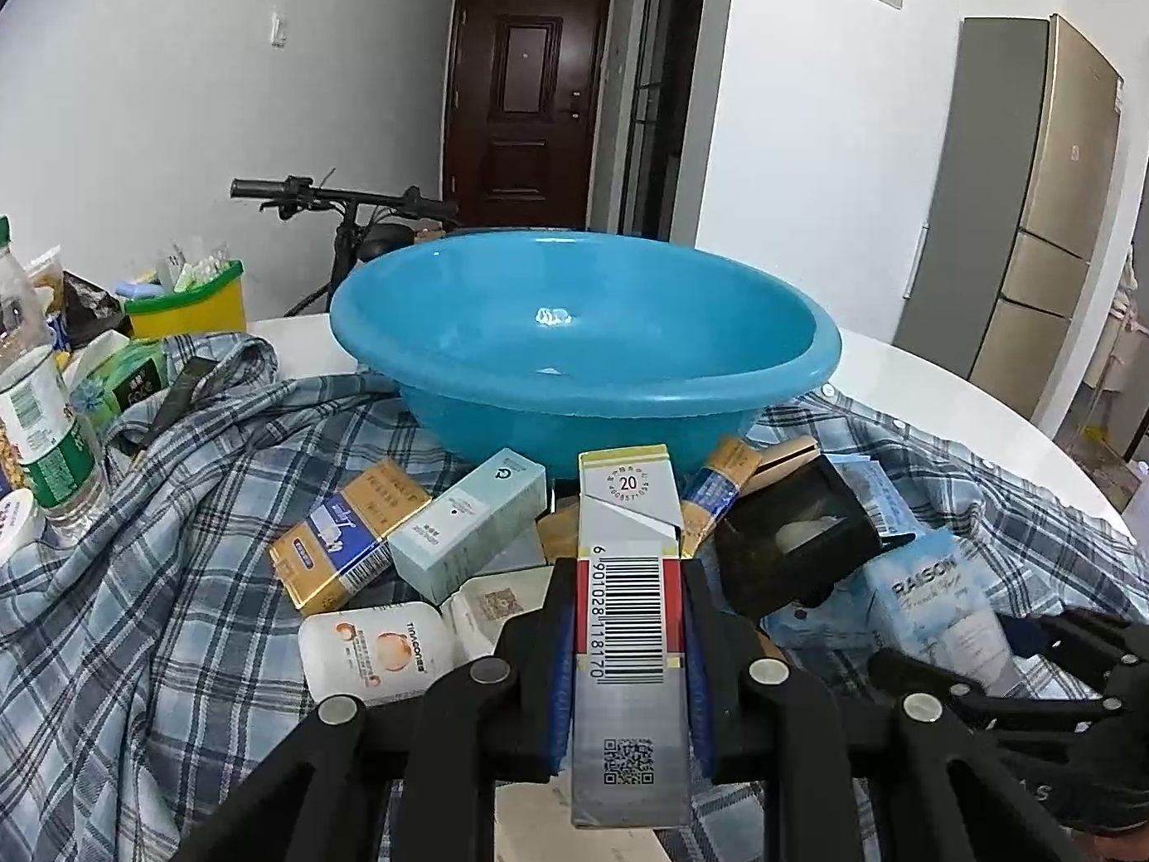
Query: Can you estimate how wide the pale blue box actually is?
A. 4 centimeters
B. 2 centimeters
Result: A
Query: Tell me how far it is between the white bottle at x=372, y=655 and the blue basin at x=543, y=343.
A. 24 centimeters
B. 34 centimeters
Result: B
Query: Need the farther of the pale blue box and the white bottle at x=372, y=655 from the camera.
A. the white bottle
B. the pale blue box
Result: B
